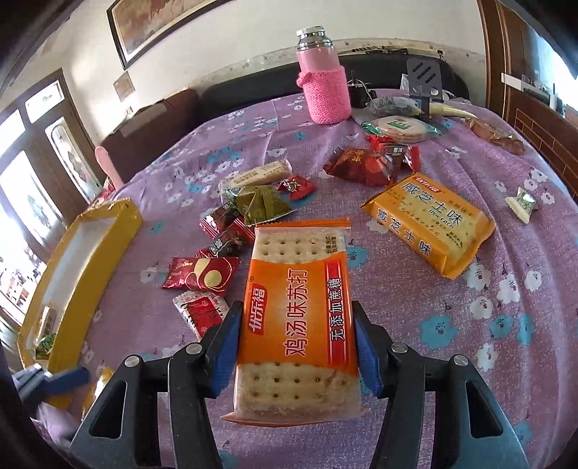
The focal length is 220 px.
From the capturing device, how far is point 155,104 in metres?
0.96

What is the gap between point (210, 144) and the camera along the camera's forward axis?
1.202 feet

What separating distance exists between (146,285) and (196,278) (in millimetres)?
67

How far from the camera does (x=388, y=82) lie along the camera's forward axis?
0.83m

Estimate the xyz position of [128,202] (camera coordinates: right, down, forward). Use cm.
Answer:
(-20.5, -5.7, 21.5)

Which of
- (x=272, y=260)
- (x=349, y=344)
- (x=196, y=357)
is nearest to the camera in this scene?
(x=196, y=357)

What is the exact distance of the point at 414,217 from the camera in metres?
0.12

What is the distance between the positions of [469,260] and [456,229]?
2.1 cm

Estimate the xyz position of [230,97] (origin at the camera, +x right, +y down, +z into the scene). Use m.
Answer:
(-0.389, -0.923, 1.097)

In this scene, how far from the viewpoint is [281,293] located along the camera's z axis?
0.349 feet

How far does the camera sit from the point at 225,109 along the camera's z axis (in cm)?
114.6

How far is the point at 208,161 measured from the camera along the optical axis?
280 millimetres

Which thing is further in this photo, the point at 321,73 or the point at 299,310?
the point at 321,73

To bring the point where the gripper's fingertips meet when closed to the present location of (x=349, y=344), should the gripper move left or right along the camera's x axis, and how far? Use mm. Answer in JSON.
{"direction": "right", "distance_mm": 23}

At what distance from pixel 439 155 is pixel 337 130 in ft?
0.44

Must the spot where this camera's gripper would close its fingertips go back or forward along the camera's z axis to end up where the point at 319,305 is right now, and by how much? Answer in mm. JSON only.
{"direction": "back", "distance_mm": 27}

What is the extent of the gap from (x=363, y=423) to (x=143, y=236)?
0.27 metres

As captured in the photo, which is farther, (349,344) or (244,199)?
(244,199)

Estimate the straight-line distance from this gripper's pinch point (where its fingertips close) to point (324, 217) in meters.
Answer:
0.07

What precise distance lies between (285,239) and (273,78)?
1288 mm

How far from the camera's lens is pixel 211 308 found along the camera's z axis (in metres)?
0.12

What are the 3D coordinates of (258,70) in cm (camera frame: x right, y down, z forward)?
(-23.3, -114.9, 108.4)

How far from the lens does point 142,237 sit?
21.4 cm

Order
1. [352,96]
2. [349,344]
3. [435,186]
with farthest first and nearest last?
[352,96] → [435,186] → [349,344]

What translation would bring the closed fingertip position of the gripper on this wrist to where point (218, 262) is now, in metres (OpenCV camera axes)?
(-0.052, -0.027, 0.015)

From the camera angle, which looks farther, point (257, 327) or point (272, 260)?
point (272, 260)

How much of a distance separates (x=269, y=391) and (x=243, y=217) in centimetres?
12.5
